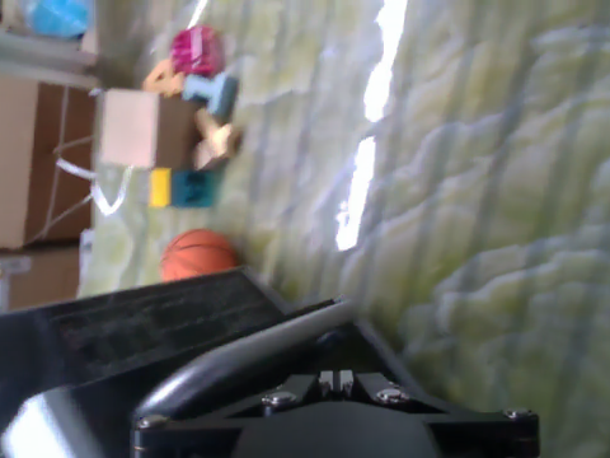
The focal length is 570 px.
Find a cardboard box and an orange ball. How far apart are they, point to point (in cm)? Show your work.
Cardboard box: at (149, 134), depth ~ 47.4 cm
Orange ball: at (197, 255), depth ~ 46.5 cm
Offset in the image plane ~ 10.7 cm
Depth offset = 47.4 - 46.5 = 0.9 cm
Distance = sqrt(offset in the image plane**2 + depth offset**2) = sqrt(10.7**2 + 0.9**2) = 10.7 cm
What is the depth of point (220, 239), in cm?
48.6
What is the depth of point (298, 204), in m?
0.477
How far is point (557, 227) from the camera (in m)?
0.380
